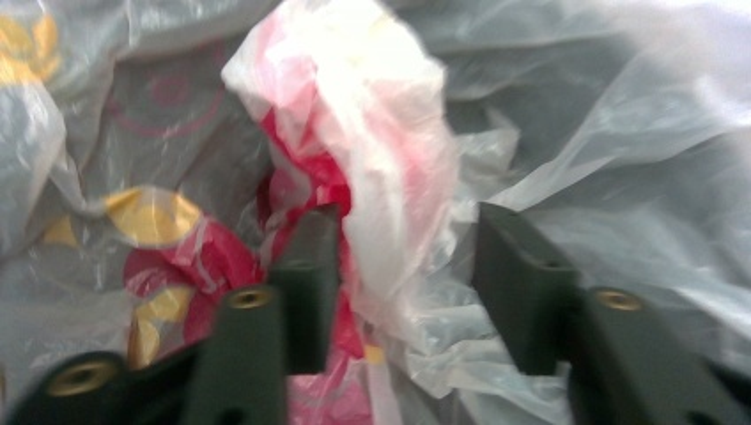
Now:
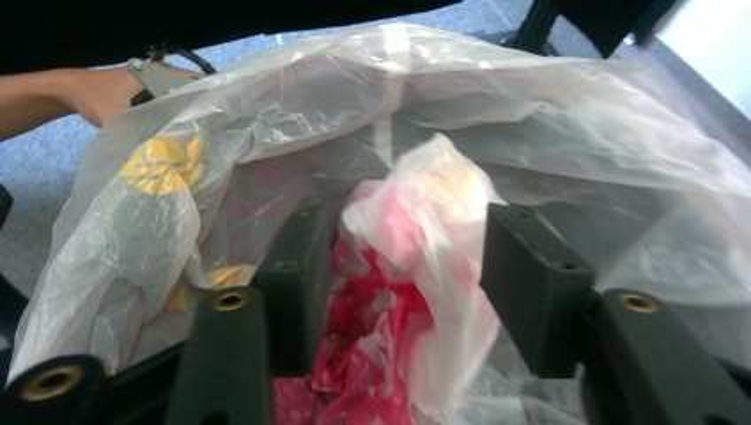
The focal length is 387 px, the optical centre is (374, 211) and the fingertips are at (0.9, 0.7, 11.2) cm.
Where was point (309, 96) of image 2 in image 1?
out of view
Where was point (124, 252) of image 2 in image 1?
out of view
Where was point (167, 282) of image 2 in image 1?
[23, 198]
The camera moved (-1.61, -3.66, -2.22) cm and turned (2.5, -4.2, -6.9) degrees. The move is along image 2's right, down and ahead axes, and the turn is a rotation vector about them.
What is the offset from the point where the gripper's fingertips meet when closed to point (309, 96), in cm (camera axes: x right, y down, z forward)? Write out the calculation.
Match in image 1: out of view, so can't triangulate
Depth ≈ 17.4 cm
Right of the camera = (x - centre x) * depth / focal length = (309 - 374) * 17.4 / 387 = -2.9 cm
Down from the camera = (y - centre y) * depth / focal length = (96 - 211) * 17.4 / 387 = -5.2 cm
Offset = (right, down, depth) - fingertips = (-2.9, -5.2, 17.4) - (0.9, 0.7, 11.2) = (-3.8, -5.9, 6.2) cm
Between the fingers? no
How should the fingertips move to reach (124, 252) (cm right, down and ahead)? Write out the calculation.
Match in image 1: out of view, so can't triangulate
Depth ≈ 13.5 cm
Right of the camera = (x - centre x) * depth / focal length = (124 - 374) * 13.5 / 387 = -8.7 cm
Down from the camera = (y - centre y) * depth / focal length = (252 - 211) * 13.5 / 387 = 1.4 cm
Offset = (right, down, depth) - fingertips = (-8.7, 1.4, 13.5) - (0.9, 0.7, 11.2) = (-9.6, 0.7, 2.3) cm
Between the fingers? no
